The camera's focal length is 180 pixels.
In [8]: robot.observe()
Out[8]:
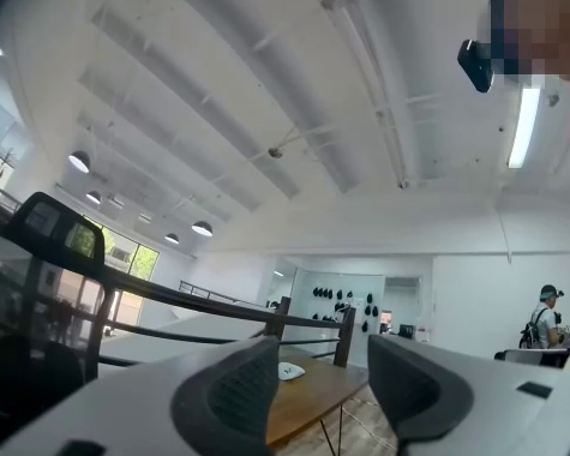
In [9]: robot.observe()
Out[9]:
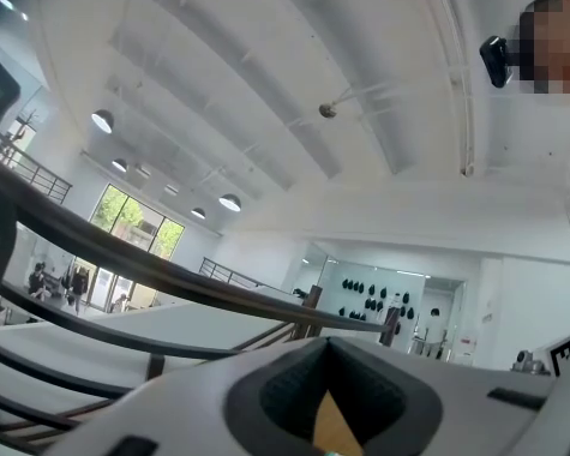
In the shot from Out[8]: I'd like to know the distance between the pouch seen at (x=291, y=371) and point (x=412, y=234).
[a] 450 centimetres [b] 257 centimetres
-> [b]
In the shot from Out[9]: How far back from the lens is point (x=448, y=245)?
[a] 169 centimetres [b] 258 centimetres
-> [a]
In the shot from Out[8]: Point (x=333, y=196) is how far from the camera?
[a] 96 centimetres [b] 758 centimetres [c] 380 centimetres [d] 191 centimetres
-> [c]
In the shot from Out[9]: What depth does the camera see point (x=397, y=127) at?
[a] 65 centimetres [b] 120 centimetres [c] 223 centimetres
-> [c]
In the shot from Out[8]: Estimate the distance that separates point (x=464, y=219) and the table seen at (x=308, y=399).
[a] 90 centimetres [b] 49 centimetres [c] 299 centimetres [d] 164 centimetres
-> [c]
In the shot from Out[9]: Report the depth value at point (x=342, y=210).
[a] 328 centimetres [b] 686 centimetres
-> [a]
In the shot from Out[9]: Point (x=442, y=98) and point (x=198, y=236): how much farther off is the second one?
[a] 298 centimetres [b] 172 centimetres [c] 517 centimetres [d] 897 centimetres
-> [c]
